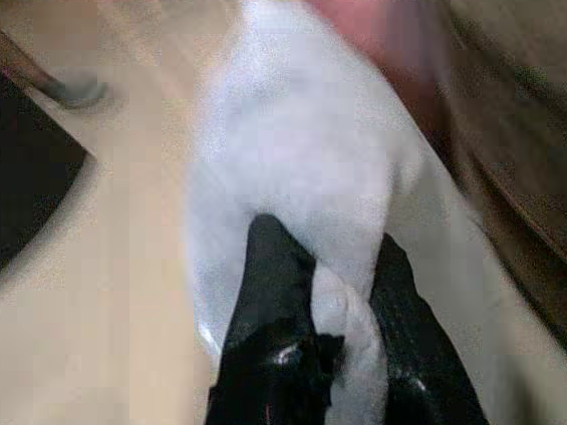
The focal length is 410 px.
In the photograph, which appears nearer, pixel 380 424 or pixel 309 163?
pixel 380 424

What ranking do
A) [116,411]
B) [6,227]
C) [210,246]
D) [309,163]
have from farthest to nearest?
[6,227] > [116,411] > [210,246] > [309,163]

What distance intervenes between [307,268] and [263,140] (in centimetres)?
4.2

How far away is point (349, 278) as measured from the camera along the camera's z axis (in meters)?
0.067

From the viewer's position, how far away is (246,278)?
6.8 centimetres

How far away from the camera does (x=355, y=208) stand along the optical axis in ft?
0.233

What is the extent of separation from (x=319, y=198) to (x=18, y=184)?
1.027 meters

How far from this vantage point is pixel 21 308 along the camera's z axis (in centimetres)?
84.3

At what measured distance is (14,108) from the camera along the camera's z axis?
916 mm

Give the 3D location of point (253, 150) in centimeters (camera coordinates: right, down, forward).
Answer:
(-0.7, -1.5, 9.7)

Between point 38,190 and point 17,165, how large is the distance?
70 mm

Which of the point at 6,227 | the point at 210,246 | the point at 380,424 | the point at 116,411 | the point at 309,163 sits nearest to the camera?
the point at 380,424

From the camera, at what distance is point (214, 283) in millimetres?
106

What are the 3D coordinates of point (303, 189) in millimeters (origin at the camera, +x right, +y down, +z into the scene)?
(4, -4, 77)

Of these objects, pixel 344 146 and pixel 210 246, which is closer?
pixel 344 146

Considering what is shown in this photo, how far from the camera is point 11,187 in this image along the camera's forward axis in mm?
900

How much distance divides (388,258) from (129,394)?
661 millimetres

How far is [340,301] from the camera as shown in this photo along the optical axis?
0.061 meters

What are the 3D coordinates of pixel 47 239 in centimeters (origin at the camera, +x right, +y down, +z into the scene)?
(-53.4, 6.0, 93.4)

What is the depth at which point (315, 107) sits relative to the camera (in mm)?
104

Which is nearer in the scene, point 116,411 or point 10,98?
point 116,411
